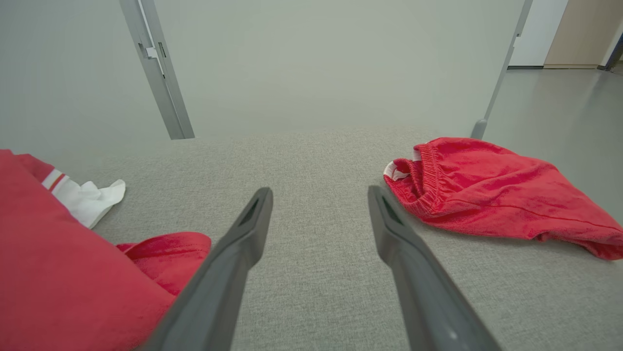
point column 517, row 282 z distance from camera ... 7.7 in
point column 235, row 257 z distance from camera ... 2.9 in
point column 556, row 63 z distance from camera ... 102.7 in
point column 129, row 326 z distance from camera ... 5.5 in
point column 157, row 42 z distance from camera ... 23.3 in
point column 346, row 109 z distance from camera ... 29.4 in
